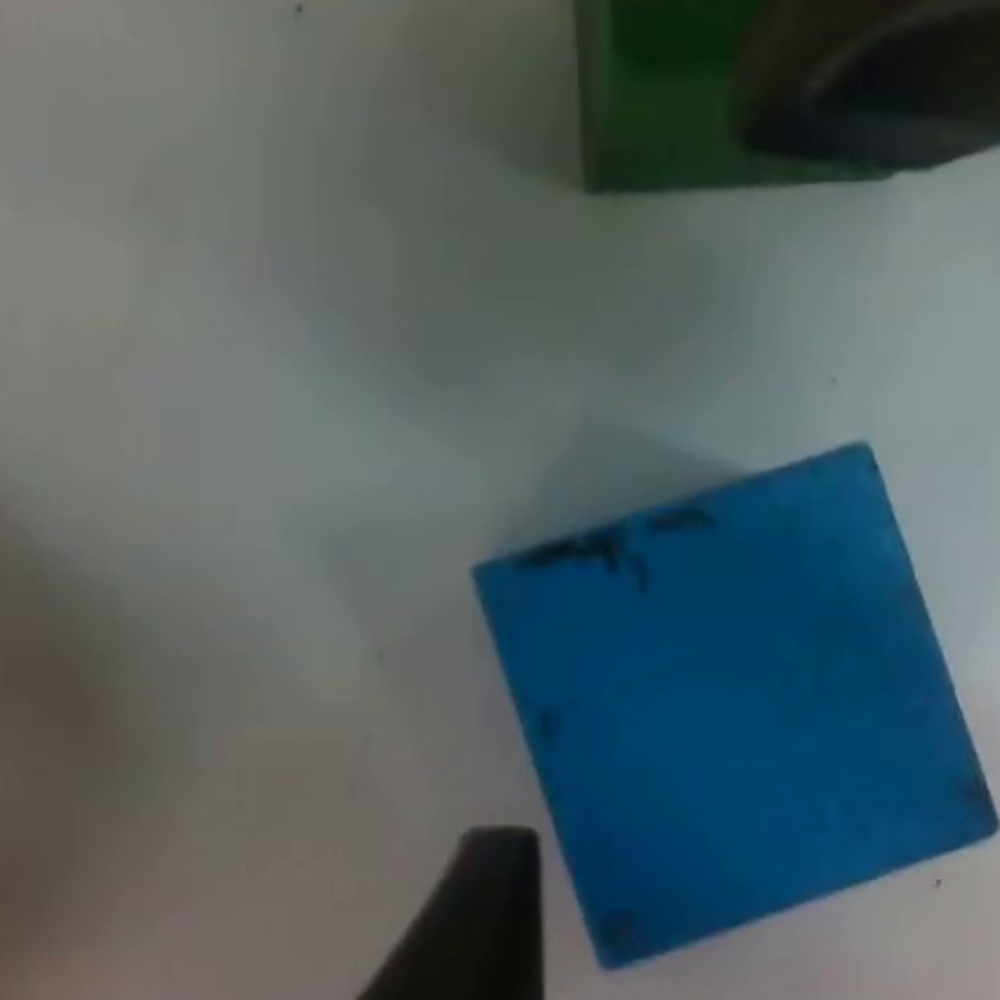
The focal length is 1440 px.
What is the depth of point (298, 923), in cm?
20.9
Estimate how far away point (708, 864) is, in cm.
16.4
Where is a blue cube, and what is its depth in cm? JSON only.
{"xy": [746, 727], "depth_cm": 16.5}
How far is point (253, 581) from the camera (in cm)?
21.1
